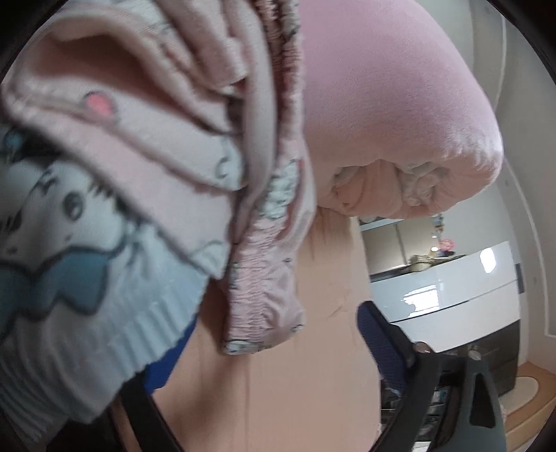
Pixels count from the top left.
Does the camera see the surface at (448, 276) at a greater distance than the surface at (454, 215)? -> No
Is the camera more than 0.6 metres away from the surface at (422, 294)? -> Yes
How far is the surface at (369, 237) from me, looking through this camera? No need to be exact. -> ~1.6 metres
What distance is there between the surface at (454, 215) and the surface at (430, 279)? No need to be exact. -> ~0.6 metres
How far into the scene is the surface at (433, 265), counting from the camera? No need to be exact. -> ~1.2 metres
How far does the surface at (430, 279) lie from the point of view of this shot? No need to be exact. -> ~1.2 metres
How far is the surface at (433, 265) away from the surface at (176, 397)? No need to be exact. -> ~1.7 metres
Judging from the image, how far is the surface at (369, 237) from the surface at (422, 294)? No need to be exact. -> ~0.6 metres
